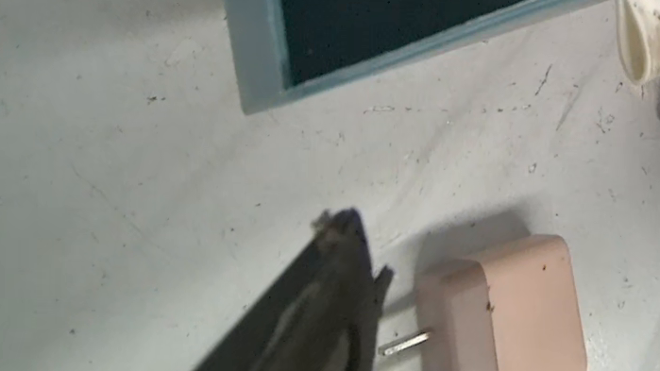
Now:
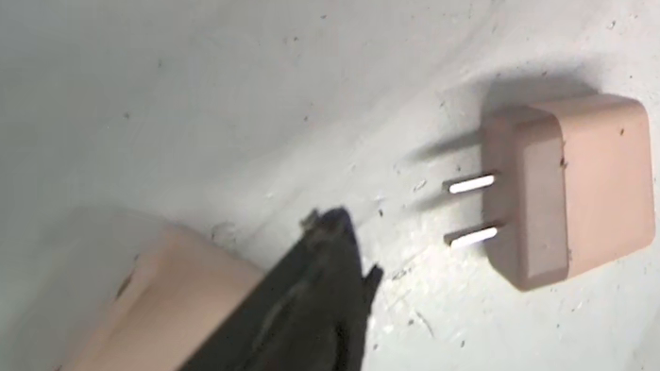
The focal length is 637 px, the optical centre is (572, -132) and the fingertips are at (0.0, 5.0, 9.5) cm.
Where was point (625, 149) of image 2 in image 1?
[549, 285]
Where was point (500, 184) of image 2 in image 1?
[434, 340]
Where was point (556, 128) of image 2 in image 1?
[480, 274]
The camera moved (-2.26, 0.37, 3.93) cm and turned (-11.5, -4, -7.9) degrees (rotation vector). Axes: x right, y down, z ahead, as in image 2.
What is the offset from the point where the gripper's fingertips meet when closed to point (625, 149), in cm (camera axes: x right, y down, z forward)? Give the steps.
In image 1: (549, 285)
Lens distortion: small
With the camera's turn undone = (549, 285) rotated by (11.5, 4, 7.9) degrees = (550, 118)
Shift in x = 550 − 625 = -75 px
Pixels from centre = 550 − 572 = -22 px
Depth = (focal length × move right − pixels from centre × move ahead) / shift = (637 × (-2.26) − (-22) × 3.93) / (-75) = (-1439.62 − (-86.46)) / (-75) = -1353.16 / (-75) = 18.0 cm
Right of the camera ≈ 1.5 cm
Down from the camera ≈ 7.5 cm
Offset = (right, down, depth) − fingertips = (1.5, 7.5, 18.0) − (0.0, 5.0, 9.5) = (1.5, 2.5, 8.5) cm
Between the fingers? no
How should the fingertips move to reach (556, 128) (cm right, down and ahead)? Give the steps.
In image 1: (480, 274)
Lens distortion: small
With the camera's turn undone = (480, 274) rotated by (11.5, 4, 7.9) degrees = (491, 99)
Shift in x = 491 − 556 = -65 px
Pixels from centre = 491 − 572 = -81 px
Depth = (focal length × move right − pixels from centre × move ahead) / shift = (637 × (-2.26) − (-81) × 3.93) / (-65) = (-1439.62 − (-318.33)) / (-65) = -1121.29 / (-65) = 17.3 cm
Right of the camera ≈ -0.4 cm
Down from the camera ≈ 6.6 cm
Offset = (right, down, depth) − fingertips = (-0.4, 6.6, 17.3) − (0.0, 5.0, 9.5) = (-0.4, 1.6, 7.8) cm
Between the fingers? no
